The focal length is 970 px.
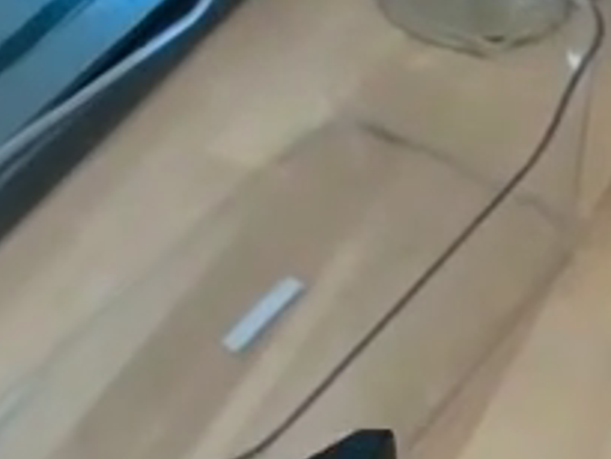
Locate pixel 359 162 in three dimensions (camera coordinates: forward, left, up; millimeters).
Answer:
(462, -27, 31)

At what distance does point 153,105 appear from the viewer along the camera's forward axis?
20.52 inches

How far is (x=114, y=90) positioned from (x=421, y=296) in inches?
8.00

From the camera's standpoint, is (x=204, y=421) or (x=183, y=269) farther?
(x=183, y=269)

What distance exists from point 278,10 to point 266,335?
224 mm

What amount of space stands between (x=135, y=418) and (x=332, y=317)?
0.277ft

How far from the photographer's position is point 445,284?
15.79 inches

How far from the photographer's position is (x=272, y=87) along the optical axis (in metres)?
0.51

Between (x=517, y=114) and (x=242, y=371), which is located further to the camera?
(x=517, y=114)

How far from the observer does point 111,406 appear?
0.40 m

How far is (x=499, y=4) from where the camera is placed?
0.49 m

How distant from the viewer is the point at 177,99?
1.711ft

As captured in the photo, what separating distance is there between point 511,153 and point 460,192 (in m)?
0.03

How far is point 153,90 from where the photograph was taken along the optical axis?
0.53 metres

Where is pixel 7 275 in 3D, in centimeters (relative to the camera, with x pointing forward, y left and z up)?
(45.9, 12.5, -2.1)

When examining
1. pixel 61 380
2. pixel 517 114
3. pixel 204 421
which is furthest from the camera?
pixel 517 114

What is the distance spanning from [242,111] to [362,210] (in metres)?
0.10

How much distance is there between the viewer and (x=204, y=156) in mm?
487

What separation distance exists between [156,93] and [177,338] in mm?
161

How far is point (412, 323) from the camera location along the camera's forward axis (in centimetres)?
39.1

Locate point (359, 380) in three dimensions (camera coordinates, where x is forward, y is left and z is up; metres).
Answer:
(0.379, -0.021, -0.059)

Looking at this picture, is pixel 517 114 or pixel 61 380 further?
pixel 517 114

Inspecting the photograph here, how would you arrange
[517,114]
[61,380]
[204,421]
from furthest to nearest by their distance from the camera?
[517,114] > [61,380] > [204,421]
